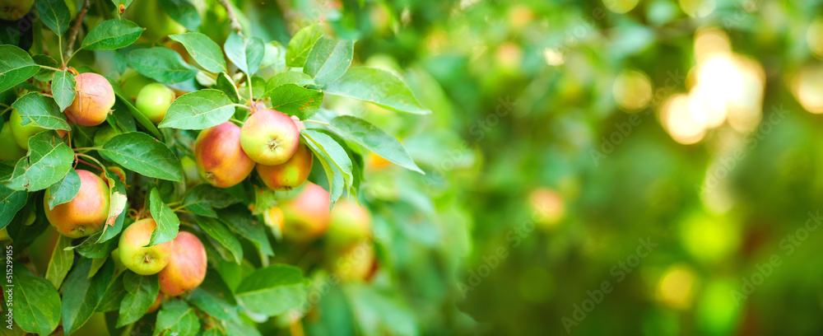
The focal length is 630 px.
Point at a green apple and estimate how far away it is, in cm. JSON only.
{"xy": [270, 137], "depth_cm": 58.2}
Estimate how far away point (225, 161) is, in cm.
60.5
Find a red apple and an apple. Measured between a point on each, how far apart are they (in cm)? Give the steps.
Red apple: at (183, 266), depth ≈ 61.7 cm
Apple: at (222, 156), depth ≈ 60.4 cm
Difference across the image ≈ 11.5 cm
Depth difference = 61.7 - 60.4 = 1.3 cm
Distance = √(difference across the image² + depth difference²) = √(11.5² + 1.3²) = 11.6 cm
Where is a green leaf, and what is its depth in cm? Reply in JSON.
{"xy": [377, 90], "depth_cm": 66.6}
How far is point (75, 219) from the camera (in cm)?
57.1
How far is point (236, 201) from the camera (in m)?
0.671
